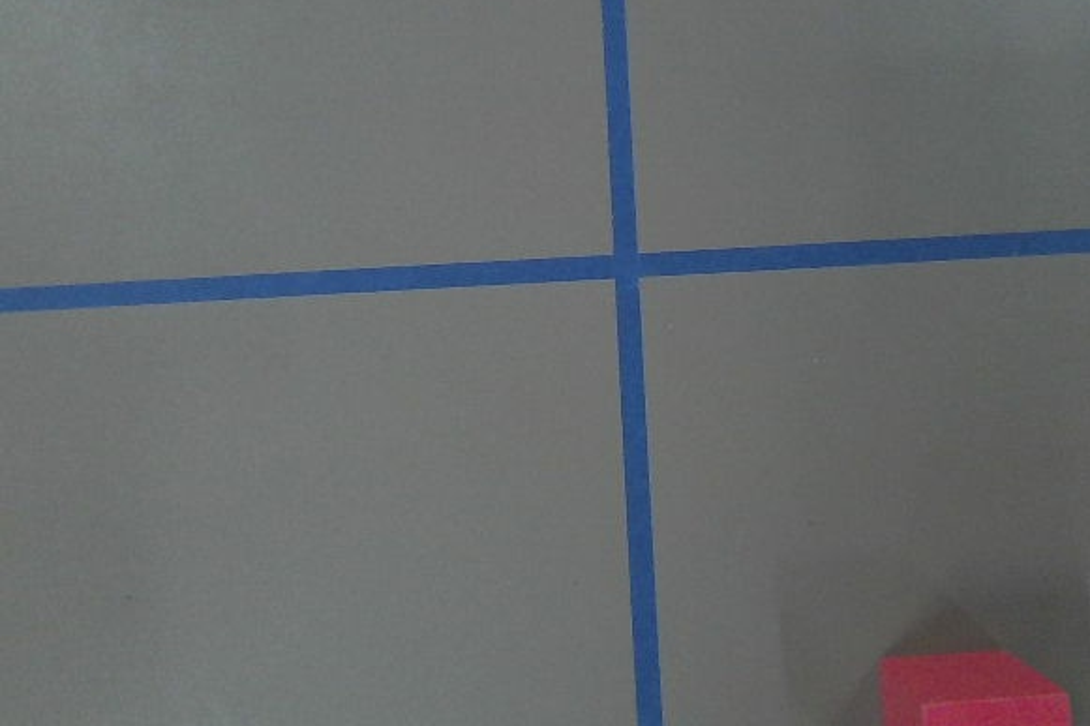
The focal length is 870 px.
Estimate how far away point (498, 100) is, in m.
0.365
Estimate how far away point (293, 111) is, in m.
0.367
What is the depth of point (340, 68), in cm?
36.8
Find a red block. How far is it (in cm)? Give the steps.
Pixel: (961, 704)
Opposite edges: (884, 703), (1068, 703)
Apparent span = 1068 - 884 = 184 px
True span: about 6.4 cm
Depth = focal length * true span / apparent span = 870 * 6.4 / 184 = 30.3 cm
